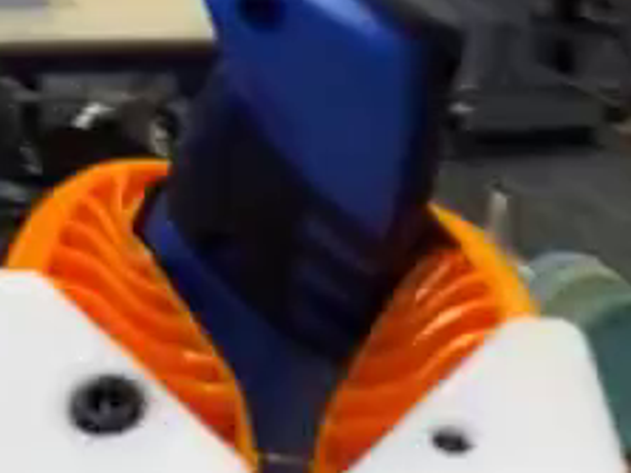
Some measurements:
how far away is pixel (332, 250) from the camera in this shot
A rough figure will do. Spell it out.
Seventeen centimetres
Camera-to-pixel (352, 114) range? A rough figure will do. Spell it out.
Sixteen centimetres
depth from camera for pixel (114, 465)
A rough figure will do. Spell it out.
Thirteen centimetres
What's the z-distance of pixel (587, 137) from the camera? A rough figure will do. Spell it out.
Four hundred fifty-eight centimetres
